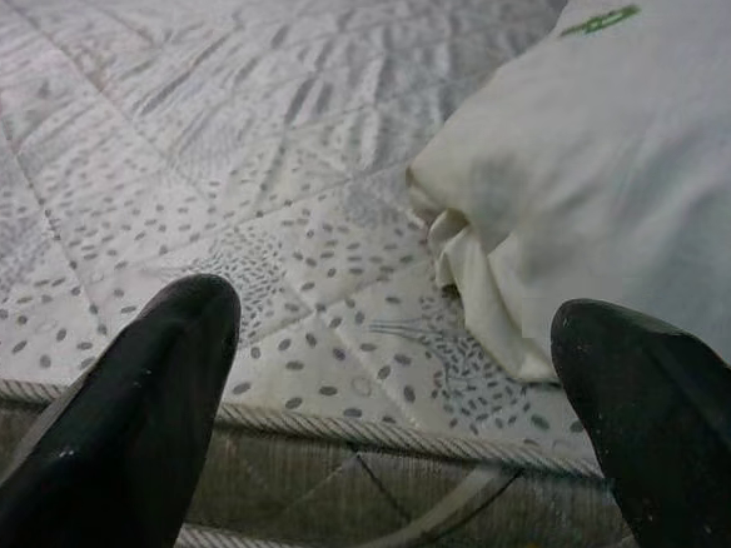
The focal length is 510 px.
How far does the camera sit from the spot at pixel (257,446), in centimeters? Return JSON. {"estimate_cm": 23.5}
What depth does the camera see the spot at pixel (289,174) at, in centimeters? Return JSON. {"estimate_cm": 39.3}
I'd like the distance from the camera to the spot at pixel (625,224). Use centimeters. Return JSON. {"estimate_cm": 20.6}
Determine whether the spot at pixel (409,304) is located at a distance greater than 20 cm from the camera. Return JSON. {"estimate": true}
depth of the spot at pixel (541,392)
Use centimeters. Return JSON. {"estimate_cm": 24.6}
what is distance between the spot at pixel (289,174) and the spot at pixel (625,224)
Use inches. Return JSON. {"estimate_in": 10.0}
